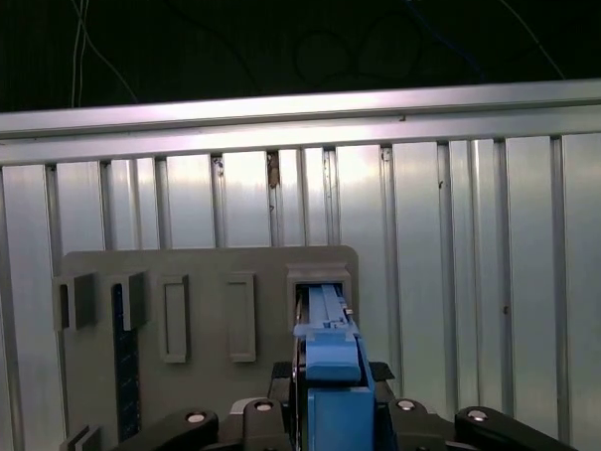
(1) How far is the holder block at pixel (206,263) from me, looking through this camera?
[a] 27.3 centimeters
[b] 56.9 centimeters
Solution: a
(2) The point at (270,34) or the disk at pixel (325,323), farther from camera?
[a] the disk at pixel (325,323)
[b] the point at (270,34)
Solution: b
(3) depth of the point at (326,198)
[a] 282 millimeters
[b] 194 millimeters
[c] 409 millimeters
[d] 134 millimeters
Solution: a
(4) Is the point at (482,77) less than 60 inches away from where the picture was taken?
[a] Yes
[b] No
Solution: a
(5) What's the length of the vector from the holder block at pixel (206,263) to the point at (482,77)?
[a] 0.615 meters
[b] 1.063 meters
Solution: b
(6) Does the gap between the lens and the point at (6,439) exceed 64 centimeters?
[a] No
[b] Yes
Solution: a
